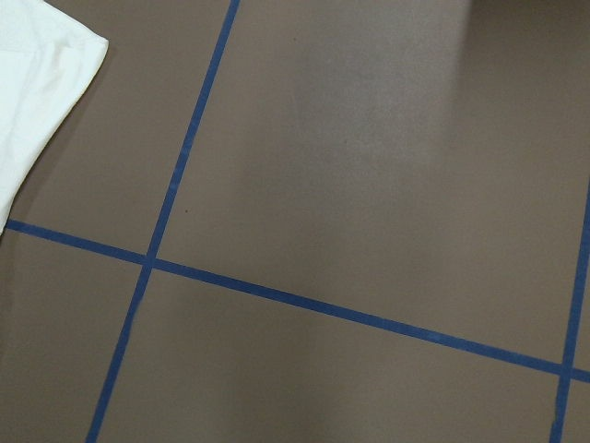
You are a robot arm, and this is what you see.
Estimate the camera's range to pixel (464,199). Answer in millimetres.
414 mm
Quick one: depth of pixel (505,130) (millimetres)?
425 mm
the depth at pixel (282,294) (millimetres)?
405 mm
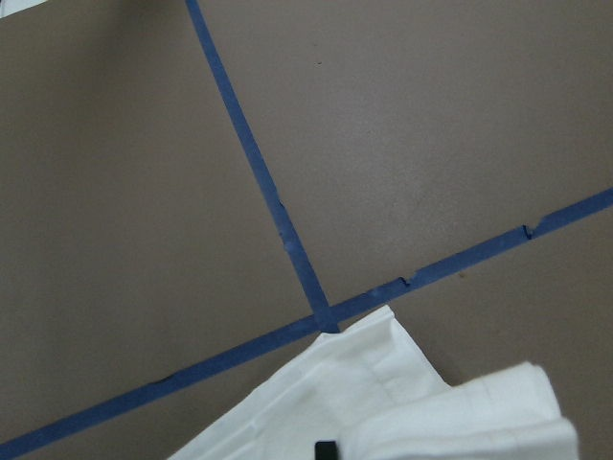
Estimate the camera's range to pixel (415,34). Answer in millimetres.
339 mm
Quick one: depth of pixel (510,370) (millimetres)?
216 mm
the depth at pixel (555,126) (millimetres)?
280 mm
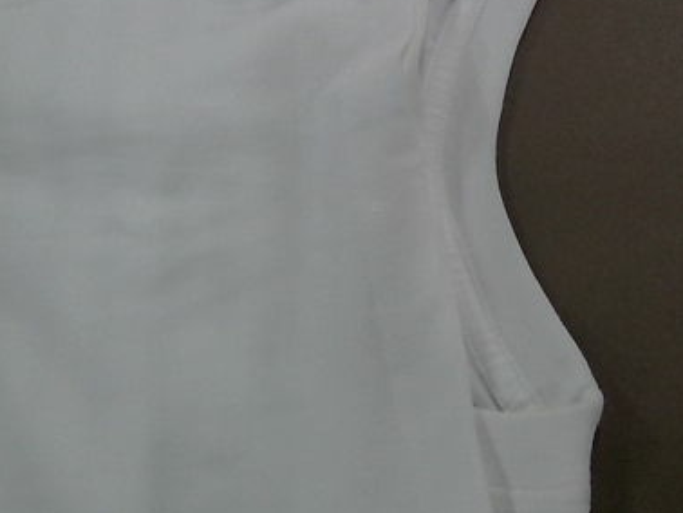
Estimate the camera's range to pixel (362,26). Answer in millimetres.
292 mm
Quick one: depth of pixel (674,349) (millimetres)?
228 mm
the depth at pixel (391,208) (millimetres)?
267 mm
